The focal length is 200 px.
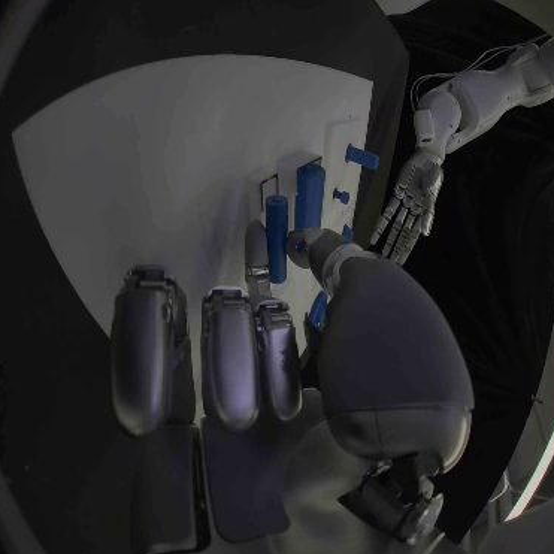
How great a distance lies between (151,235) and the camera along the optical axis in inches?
3.67

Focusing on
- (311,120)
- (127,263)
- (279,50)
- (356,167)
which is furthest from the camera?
(356,167)

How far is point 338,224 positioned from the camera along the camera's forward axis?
30.7 cm

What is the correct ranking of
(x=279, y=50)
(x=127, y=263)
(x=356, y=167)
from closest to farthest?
(x=127, y=263)
(x=279, y=50)
(x=356, y=167)

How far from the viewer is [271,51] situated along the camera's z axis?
102 mm

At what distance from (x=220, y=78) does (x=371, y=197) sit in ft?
1.602

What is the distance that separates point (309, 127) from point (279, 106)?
4.7 cm

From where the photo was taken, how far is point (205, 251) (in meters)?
0.126

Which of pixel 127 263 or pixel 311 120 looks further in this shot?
pixel 311 120

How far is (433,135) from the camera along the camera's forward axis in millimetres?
258

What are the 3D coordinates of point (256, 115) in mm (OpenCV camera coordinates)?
(-16, -85, 117)

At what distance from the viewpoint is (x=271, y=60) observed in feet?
0.347

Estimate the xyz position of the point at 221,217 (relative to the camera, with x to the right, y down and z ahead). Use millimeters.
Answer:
(-36, -31, 127)

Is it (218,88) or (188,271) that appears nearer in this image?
(218,88)

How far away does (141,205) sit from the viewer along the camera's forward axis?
0.274 feet

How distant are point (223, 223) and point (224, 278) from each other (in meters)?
0.035

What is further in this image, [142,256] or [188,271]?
[188,271]

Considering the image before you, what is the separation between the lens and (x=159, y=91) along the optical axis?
0.069 m

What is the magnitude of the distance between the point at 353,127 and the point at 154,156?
0.247 meters

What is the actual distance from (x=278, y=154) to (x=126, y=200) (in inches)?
4.38

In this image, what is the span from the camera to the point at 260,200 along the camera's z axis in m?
0.151

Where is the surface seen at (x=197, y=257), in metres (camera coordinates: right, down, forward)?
(-0.050, -0.010, 0.123)

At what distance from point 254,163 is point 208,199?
4.1cm
